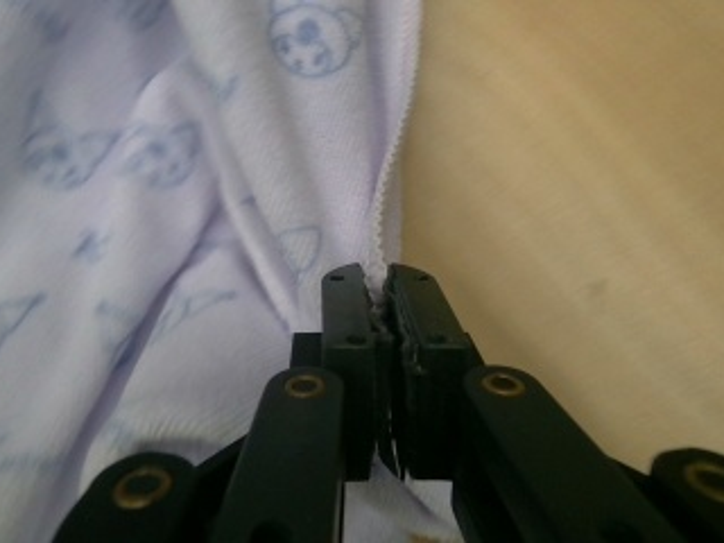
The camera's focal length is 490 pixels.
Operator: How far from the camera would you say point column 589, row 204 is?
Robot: Around 16.5cm.
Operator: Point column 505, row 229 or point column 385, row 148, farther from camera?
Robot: Point column 505, row 229.
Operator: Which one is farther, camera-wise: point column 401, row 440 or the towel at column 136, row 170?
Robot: The towel at column 136, row 170 is the more distant one.
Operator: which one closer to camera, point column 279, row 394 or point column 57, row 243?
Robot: Point column 279, row 394 is closest.
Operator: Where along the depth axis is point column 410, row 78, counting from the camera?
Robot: Approximately 14.9cm.
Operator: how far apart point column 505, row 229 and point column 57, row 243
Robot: approx 13.6cm
